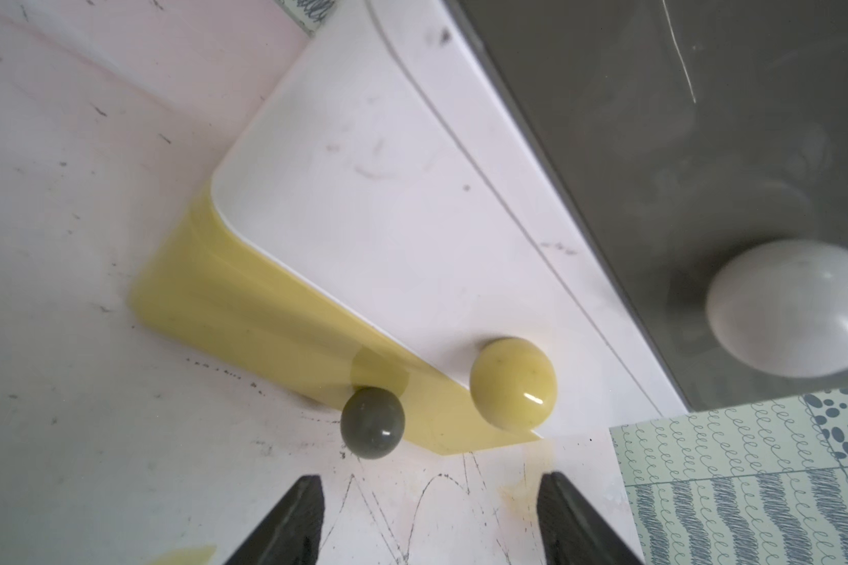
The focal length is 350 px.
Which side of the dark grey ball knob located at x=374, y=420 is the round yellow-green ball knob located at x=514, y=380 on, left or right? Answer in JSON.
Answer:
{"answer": "right"}
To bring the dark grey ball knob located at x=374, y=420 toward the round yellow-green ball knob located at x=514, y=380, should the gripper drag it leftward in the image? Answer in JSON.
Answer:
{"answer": "no"}
